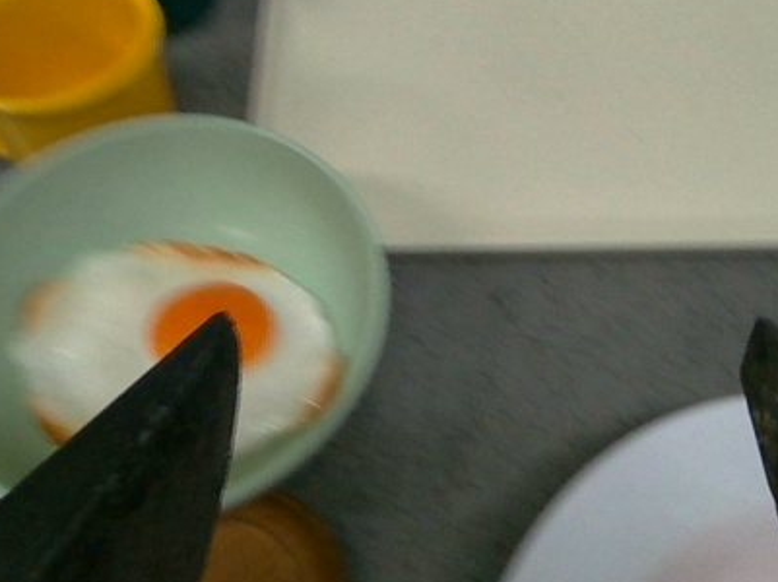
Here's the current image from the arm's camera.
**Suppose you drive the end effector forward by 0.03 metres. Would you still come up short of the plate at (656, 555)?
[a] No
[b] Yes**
b

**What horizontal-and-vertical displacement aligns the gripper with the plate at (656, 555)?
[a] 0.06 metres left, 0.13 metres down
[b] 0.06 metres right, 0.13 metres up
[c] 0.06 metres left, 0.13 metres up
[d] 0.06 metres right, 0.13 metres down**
d

